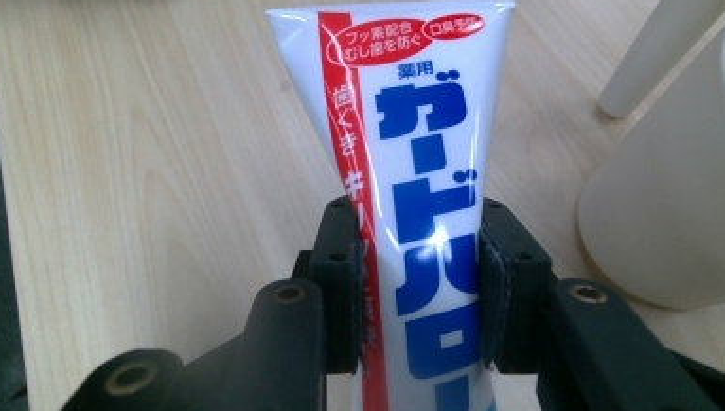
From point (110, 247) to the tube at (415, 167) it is 17 centimetres.
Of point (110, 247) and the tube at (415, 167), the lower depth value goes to the tube at (415, 167).
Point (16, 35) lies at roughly 26 centimetres from the camera.
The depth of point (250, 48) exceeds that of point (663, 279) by 10 centimetres.
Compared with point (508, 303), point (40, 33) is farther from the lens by 18 centimetres.
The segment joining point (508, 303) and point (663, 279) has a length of 10 centimetres.
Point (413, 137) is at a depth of 8 centimetres.
